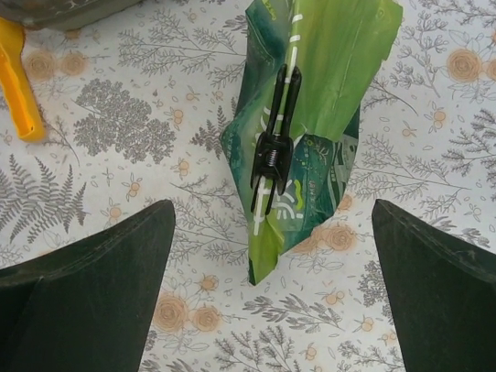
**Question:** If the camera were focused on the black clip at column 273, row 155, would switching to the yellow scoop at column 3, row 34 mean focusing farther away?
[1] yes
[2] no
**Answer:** 1

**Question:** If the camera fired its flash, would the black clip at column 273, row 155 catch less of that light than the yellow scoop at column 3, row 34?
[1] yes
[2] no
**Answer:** 2

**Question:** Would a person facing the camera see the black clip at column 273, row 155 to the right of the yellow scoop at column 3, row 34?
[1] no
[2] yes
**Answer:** 1

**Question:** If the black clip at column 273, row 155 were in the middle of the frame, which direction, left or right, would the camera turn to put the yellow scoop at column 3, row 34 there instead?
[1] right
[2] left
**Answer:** 2

